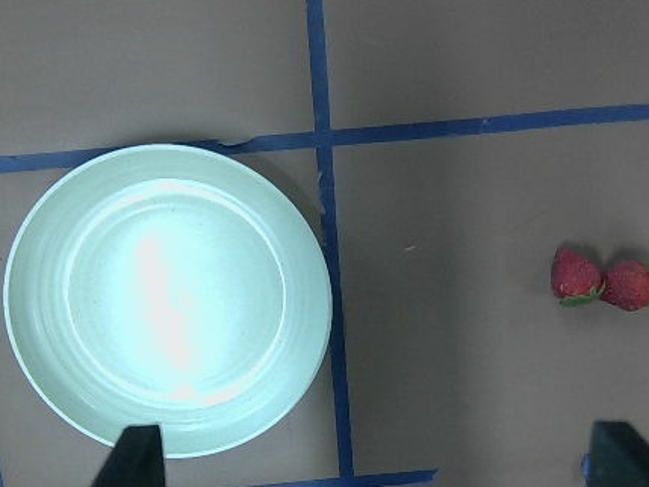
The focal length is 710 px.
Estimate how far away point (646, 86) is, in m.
0.43
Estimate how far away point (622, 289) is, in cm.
44.1
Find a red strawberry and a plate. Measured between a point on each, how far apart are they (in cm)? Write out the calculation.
Red strawberry: pixel (575, 276), depth ≈ 43.7 cm
Plate: pixel (168, 294), depth ≈ 44.6 cm
Difference in the image plane ≈ 25.4 cm
Depth difference = 44.6 - 43.7 = 0.9 cm
Total distance = sqrt(difference in the image plane^2 + depth difference^2) = sqrt(25.4^2 + 0.9^2) = 25.4 cm
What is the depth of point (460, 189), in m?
0.45
